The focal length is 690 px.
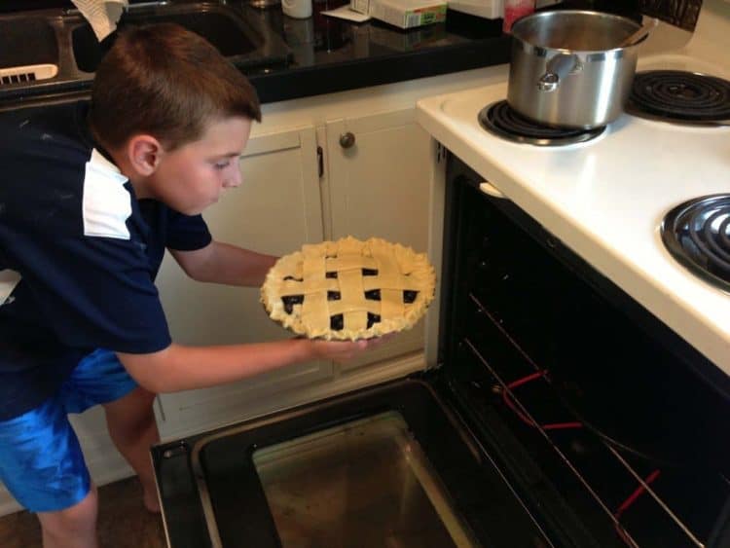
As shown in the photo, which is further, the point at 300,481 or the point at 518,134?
the point at 300,481

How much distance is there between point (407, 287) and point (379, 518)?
393 millimetres

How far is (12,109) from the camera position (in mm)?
1095

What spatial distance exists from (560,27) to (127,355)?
727mm

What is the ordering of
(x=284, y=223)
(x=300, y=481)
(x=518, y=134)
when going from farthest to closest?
(x=284, y=223) → (x=300, y=481) → (x=518, y=134)

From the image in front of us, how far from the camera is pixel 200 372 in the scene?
0.92m

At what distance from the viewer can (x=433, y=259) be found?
107cm

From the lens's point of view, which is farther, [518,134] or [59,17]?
[59,17]

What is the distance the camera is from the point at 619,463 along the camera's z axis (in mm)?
990

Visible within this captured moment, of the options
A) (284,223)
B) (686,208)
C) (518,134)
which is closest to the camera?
(686,208)

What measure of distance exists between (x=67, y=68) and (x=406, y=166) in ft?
2.17

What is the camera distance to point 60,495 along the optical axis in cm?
111

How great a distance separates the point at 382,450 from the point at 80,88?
2.54 feet

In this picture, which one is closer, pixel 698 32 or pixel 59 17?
pixel 698 32

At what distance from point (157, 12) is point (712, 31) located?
3.70 feet

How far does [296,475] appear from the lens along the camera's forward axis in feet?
3.58

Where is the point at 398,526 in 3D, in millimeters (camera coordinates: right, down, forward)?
(52, 388, 1063)

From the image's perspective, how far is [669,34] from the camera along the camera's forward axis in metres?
1.35

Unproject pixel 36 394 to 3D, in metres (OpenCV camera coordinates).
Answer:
(-0.48, 0.18, 1.01)

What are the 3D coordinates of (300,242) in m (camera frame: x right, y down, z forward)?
(-0.13, -0.06, 1.43)

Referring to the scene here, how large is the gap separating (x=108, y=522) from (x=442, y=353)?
88cm

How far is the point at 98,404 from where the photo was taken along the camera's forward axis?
130cm

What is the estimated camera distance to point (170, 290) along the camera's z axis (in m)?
1.37
